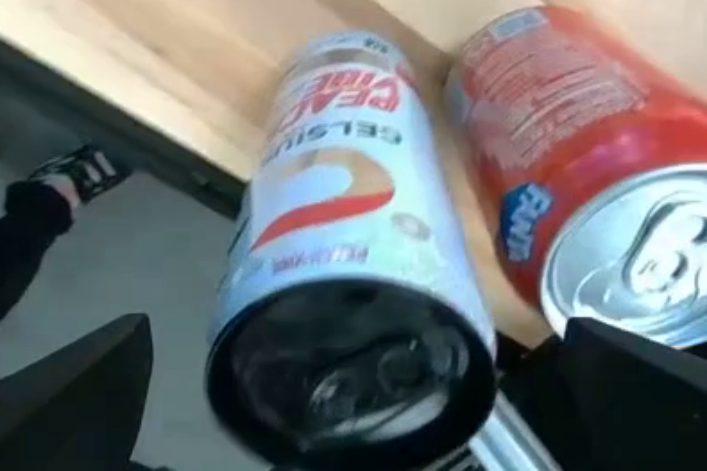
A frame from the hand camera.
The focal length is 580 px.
Seen from the wrist camera, the white can at (349, 274) is offset from the fingertips by 0.005m left.
For alignment with the red can at (613, 185), the direction of travel is right.
To be aimed dead at the red can at (613, 185), I should move in my camera view up.
